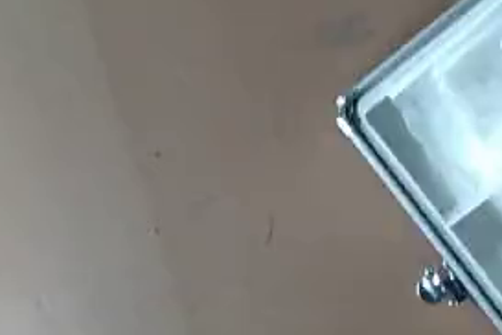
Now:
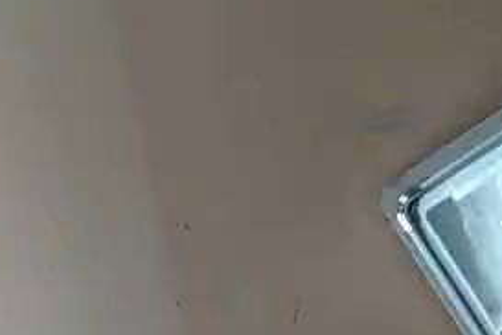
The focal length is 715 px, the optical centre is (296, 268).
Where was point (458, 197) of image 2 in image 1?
[396, 96]
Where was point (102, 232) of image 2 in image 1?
[77, 168]
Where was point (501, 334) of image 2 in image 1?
[450, 228]
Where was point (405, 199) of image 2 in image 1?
[342, 102]
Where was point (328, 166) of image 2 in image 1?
[286, 82]
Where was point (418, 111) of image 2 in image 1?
[371, 18]
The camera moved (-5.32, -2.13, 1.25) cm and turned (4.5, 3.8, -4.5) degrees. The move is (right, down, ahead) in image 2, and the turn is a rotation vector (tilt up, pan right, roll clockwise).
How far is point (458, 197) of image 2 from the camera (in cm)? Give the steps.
Match in image 1: (396, 96)
Lens distortion: small
With the camera's turn undone = (396, 96) rotated by (-4.5, -3.8, 4.5) degrees = (358, 162)
Parallax in x = 358 − 458 = -100 px
Pixels from centre = 358 − 296 = 62 px
Depth = (focal length × move right − pixels from centre × move ahead) / parallax = (715 × (-5.32) − 62 × 1.25) / (-100) = (-3803.8 − 77.5) / (-100) = -3881.3 / (-100) = 38.8 cm
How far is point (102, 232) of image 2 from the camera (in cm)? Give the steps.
Match in image 1: (77, 168)
Lens distortion: small
With the camera's turn undone = (77, 168) rotated by (-4.5, -3.8, 4.5) degrees = (33, 204)
Parallax in x = 33 − 102 = -69 px
Pixels from centre = 33 − 296 = -263 px
Depth = (focal length × move right − pixels from centre × move ahead) / parallax = (715 × (-5.32) − (-263) × 1.25) / (-69) = (-3803.8 − (-328.75)) / (-69) = -3475.05 / (-69) = 50.4 cm
